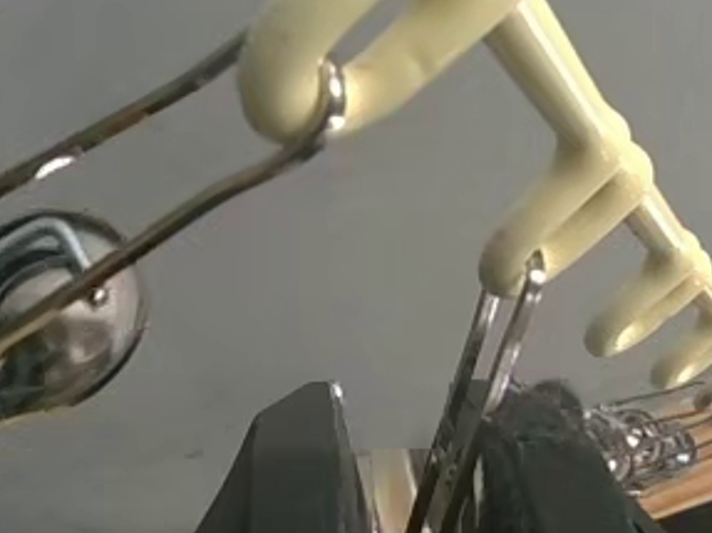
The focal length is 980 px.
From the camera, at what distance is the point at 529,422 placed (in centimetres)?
8.2

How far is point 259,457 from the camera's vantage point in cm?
7.9

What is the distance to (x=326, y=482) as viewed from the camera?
0.08m

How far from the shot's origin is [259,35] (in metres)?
0.09

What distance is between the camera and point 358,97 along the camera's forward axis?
8.8 cm

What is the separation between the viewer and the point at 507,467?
7.8 centimetres

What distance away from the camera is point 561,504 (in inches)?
2.87

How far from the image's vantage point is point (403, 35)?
0.09m

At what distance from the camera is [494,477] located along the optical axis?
7.8 cm
